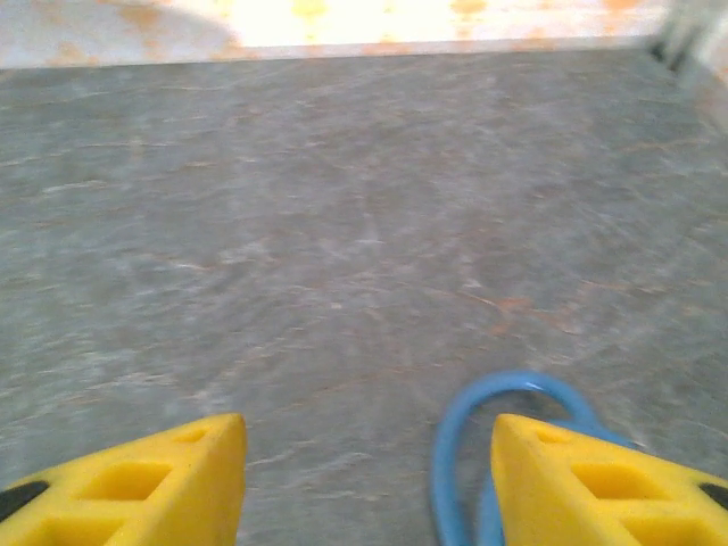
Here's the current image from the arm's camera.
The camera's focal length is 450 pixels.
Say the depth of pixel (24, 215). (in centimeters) That's 26.3 cm.
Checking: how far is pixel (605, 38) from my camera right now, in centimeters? The camera is 42.4 cm from pixel (605, 38).
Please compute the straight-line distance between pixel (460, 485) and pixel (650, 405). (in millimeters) My estimate is 97 mm.
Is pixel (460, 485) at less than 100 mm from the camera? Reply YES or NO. NO
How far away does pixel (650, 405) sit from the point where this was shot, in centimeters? Approximately 20.0 cm.
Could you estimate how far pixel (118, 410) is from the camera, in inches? 7.7 in or so.
